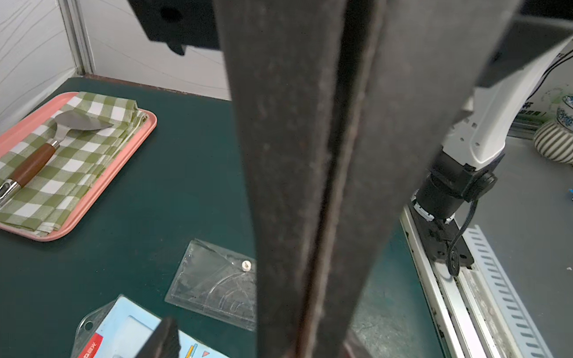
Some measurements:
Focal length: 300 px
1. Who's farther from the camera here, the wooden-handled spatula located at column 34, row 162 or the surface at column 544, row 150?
The surface at column 544, row 150
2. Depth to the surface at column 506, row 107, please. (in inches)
15.3 inches
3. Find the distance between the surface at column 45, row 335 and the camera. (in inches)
11.8 inches
